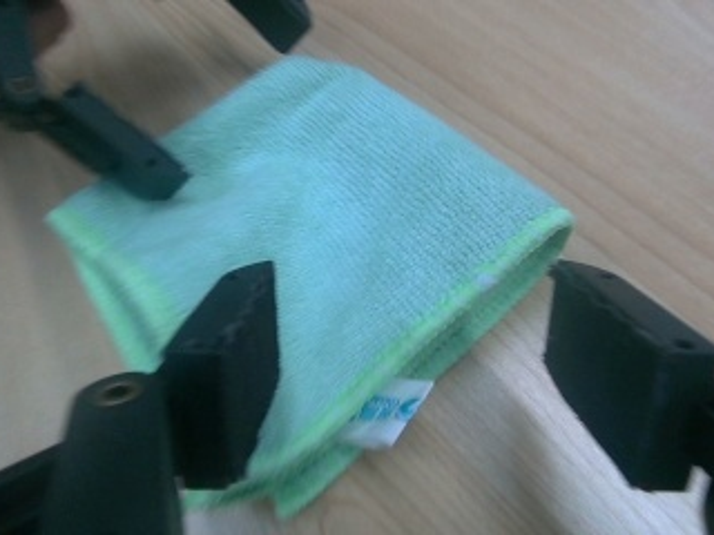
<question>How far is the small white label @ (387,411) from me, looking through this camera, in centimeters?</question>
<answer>About 12.7 cm from the camera.</answer>
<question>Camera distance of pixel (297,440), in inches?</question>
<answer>Roughly 4.7 in from the viewpoint.</answer>
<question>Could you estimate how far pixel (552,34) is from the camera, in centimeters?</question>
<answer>Maybe 20.6 cm.</answer>
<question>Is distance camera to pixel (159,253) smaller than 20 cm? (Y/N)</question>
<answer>Y</answer>
